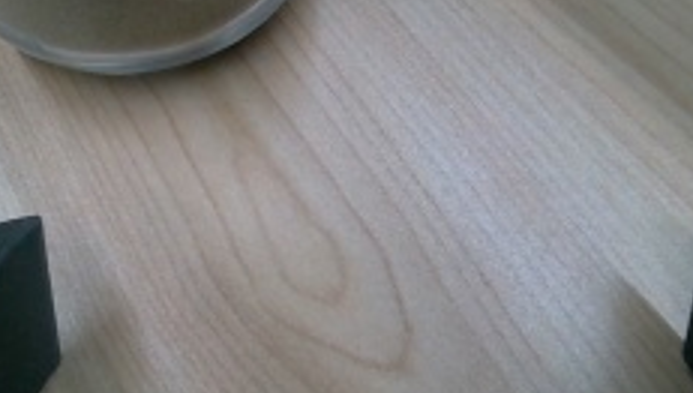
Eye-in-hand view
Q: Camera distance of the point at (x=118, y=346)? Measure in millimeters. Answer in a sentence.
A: Seen from the camera, the point at (x=118, y=346) lies at a depth of 122 millimeters.
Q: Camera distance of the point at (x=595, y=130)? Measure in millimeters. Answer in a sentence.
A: Seen from the camera, the point at (x=595, y=130) lies at a depth of 147 millimeters.
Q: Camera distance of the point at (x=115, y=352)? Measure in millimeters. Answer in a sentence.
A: Seen from the camera, the point at (x=115, y=352) lies at a depth of 122 millimeters.
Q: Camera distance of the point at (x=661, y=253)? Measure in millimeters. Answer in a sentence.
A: Seen from the camera, the point at (x=661, y=253) lies at a depth of 135 millimeters.
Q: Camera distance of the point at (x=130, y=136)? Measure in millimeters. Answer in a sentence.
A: Seen from the camera, the point at (x=130, y=136) lies at a depth of 142 millimeters.
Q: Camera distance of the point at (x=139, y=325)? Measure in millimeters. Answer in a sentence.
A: Seen from the camera, the point at (x=139, y=325) lies at a depth of 124 millimeters.
